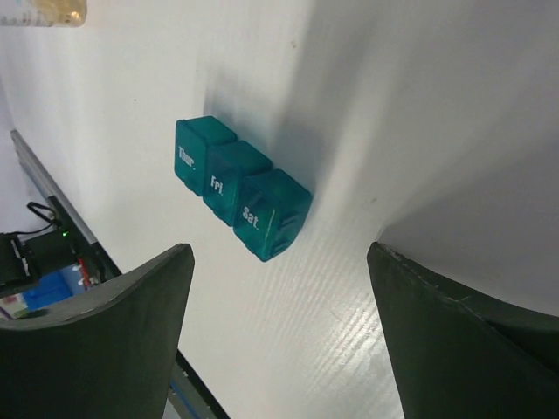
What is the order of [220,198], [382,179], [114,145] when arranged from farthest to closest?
[114,145], [220,198], [382,179]

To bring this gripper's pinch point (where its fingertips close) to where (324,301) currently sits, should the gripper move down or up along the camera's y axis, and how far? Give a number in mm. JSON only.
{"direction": "down", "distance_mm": 32}

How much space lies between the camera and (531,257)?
110mm

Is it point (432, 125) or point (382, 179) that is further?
point (382, 179)

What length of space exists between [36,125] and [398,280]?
60.7 cm

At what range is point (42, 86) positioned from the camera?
43.2 centimetres

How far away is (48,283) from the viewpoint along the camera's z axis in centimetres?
81.4

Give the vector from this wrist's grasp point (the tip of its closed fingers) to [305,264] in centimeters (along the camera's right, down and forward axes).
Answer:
(1.3, 1.2, 3.9)

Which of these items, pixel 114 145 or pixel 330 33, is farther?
pixel 114 145

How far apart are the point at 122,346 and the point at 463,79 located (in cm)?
12.5

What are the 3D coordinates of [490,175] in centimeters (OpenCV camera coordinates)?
(6.7, -1.2, 11.0)

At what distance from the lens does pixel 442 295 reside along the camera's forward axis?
3.46 inches

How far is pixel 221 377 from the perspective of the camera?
0.332 metres

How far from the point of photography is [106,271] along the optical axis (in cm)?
49.7

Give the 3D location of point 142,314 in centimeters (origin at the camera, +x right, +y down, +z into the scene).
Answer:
(-4.0, 3.0, 9.7)

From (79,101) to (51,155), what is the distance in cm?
21.8

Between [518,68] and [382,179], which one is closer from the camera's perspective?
[518,68]

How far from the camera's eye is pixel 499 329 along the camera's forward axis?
61 mm

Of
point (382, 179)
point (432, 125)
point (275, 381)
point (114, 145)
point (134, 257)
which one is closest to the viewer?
point (432, 125)

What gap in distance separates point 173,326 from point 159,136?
0.175 m

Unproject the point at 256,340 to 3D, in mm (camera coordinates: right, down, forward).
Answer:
(-20, 97, 256)

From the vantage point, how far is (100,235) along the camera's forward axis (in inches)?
18.47

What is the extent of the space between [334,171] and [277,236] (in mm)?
40

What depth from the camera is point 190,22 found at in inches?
7.46

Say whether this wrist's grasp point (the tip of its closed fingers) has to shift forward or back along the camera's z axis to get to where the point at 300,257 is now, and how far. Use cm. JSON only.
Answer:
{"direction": "forward", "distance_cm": 4.0}

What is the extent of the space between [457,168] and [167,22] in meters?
0.186

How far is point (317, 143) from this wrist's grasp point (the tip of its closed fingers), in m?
0.051
